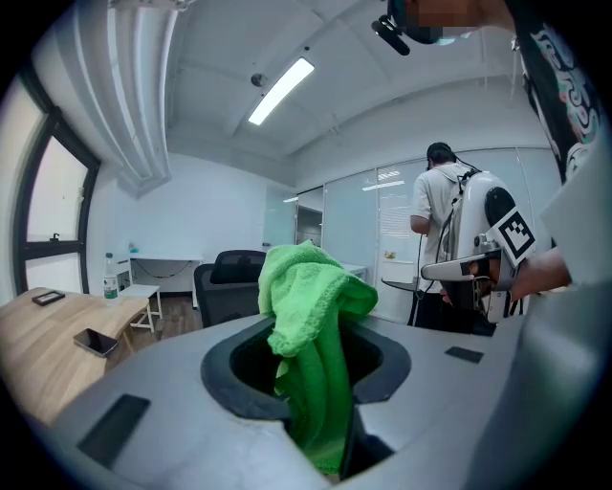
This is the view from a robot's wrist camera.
Range to pixel x=372, y=125? Give it in m. Answer: 2.29 metres
The green cloth @ x=314, y=335 or pixel x=346, y=242, farther from camera? Answer: pixel x=346, y=242
Pixel x=405, y=212 is how far from the camera? Give it in m. Answer: 1.92 metres
From the viewpoint of this shot, is pixel x=375, y=251 under 1.8 metres away? Write 1 for yes and 0 for no. Answer: 0
